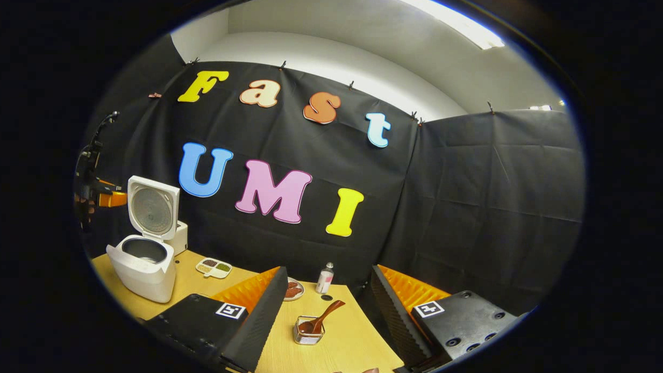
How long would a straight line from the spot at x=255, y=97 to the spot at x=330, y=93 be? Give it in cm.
48.2 centimetres

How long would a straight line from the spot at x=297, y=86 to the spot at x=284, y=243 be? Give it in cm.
107.6 centimetres

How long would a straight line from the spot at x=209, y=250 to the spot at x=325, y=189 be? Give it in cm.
79.3 centimetres

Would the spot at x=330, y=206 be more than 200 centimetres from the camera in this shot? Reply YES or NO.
NO

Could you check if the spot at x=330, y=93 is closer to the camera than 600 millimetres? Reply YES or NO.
NO

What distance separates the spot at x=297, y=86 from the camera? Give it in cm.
91.5 centimetres

